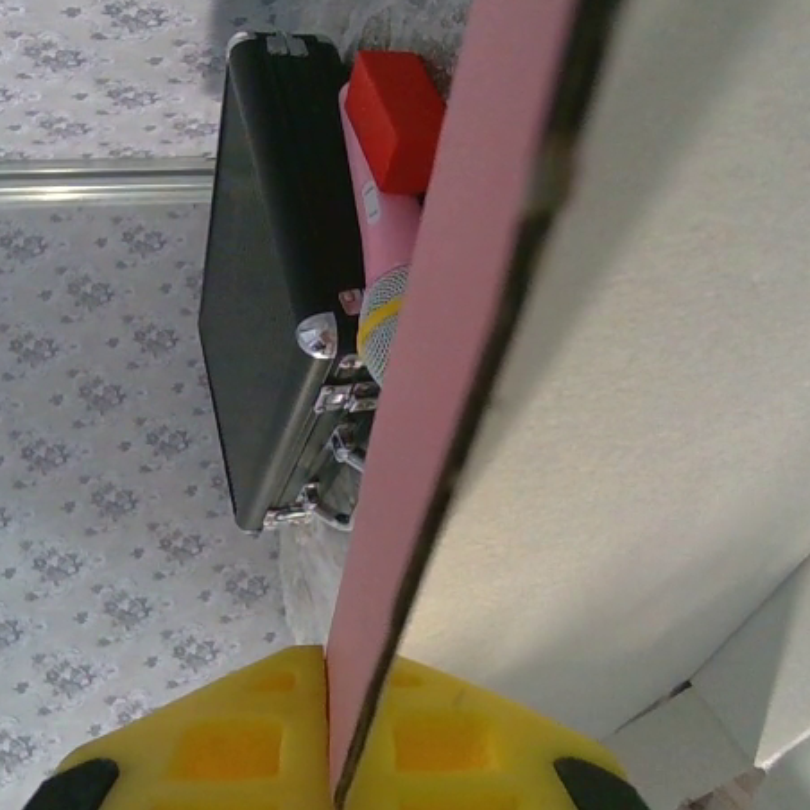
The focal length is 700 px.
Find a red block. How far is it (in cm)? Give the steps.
Position in the image: (395, 106)
Opposite edges: (394, 52), (394, 192)
Span in the image = 192 - 52 = 140 px
True span ≈ 6.1 cm
Distance from the camera = focal length · true span / span in the image = 700 · 6.1 / 140 = 30.5 cm
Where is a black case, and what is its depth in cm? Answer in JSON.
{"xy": [292, 387], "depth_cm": 34.9}
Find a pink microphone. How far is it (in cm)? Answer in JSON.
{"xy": [387, 217], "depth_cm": 29.9}
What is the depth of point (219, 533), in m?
0.778
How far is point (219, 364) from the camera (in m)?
0.537
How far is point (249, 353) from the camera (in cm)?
41.9
